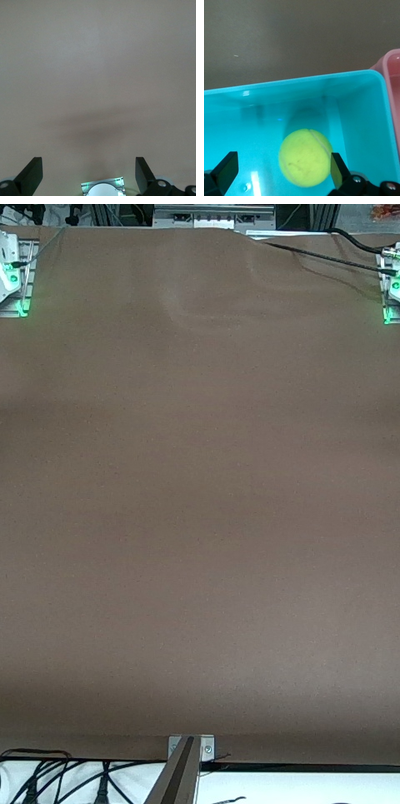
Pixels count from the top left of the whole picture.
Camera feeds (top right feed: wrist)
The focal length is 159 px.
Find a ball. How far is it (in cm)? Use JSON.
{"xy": [305, 157], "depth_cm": 16.6}
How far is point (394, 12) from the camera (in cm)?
25.2
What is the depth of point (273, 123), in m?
0.221
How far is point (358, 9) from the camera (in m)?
0.249
